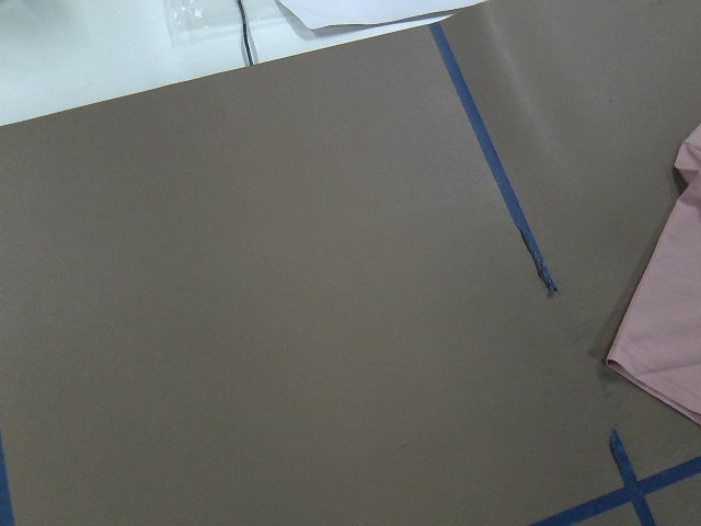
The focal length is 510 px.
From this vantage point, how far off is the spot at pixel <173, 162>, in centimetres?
39.7 centimetres.
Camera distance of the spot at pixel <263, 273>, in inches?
14.9 inches.
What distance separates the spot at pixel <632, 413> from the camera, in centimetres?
36.9 centimetres.
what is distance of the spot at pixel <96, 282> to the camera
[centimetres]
37.0 centimetres.
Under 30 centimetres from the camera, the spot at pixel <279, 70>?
No.
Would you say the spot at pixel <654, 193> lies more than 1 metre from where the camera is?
No.
